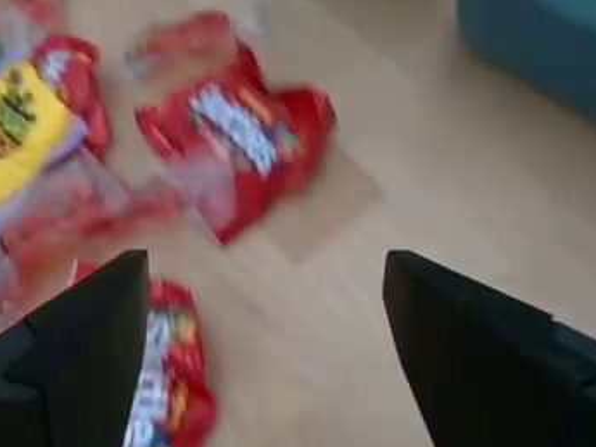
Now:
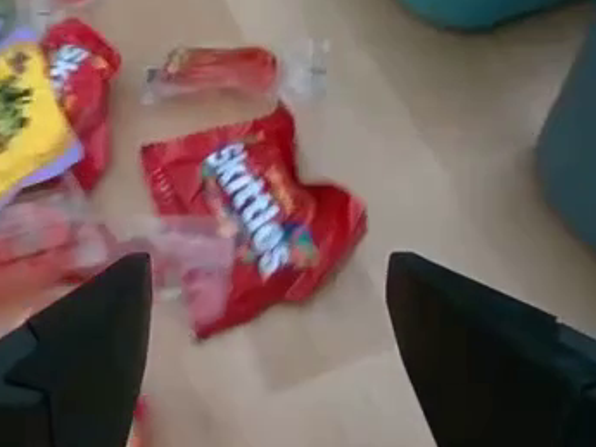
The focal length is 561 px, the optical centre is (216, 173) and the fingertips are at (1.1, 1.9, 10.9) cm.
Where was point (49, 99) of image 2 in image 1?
[47, 96]
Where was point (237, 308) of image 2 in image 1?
[246, 208]
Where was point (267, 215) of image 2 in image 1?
[251, 129]
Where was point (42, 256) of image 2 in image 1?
[75, 214]
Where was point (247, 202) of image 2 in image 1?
[232, 125]
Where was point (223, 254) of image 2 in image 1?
[224, 169]
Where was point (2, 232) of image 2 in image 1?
[36, 206]
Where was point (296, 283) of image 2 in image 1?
[290, 173]
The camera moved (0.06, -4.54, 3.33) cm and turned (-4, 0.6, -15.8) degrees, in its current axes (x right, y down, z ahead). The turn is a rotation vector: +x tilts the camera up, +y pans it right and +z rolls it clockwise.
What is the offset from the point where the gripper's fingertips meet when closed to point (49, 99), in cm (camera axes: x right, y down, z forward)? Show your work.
In image 1: (47, 96)
Lens distortion: small
Corrected for the turn = (47, 96) rotated by (4, -0.6, 15.8) degrees = (71, 11)
Parallax in y = 11 - 99 = -88 px
Pixels from centre = 11 - 173 = -162 px
Depth = (focal length * move down - pixels from centre * move ahead) / parallax = (561 * (-4.54) - (-162) * 3.33) / (-88) = (-2546.94 - (-539.46)) / (-88) = -2007.48 / (-88) = 22.8 cm
Right of the camera = (x - centre x) * depth / focal length = (49 - 216) * 22.8 / 561 = -6.8 cm
Down from the camera = (y - centre y) * depth / focal length = (99 - 173) * 22.8 / 561 = -3.0 cm
Offset = (right, down, depth) - fingertips = (-6.8, -3.0, 22.8) - (1.1, 1.9, 10.9) = (-7.9, -4.9, 11.9) cm
If I closed now, would that point be between the fingertips? no
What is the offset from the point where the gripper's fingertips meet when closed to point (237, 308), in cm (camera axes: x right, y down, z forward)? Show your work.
In image 1: (246, 208)
Lens distortion: small
Corrected for the turn = (246, 208) rotated by (4, -0.6, 15.8) degrees = (235, 175)
Parallax in y = 175 - 308 = -133 px
Pixels from centre = 175 - 173 = 2 px
Depth = (focal length * move down - pixels from centre * move ahead) / parallax = (561 * (-4.54) - 2 * 3.33) / (-133) = (-2546.94 - 6.66) / (-133) = -2553.6 / (-133) = 19.2 cm
Right of the camera = (x - centre x) * depth / focal length = (237 - 216) * 19.2 / 561 = 0.7 cm
Down from the camera = (y - centre y) * depth / focal length = (308 - 173) * 19.2 / 561 = 4.6 cm
Offset = (right, down, depth) - fingertips = (0.7, 4.6, 19.2) - (1.1, 1.9, 10.9) = (-0.4, 2.7, 8.3) cm
If I closed now, would that point be between the fingertips? no
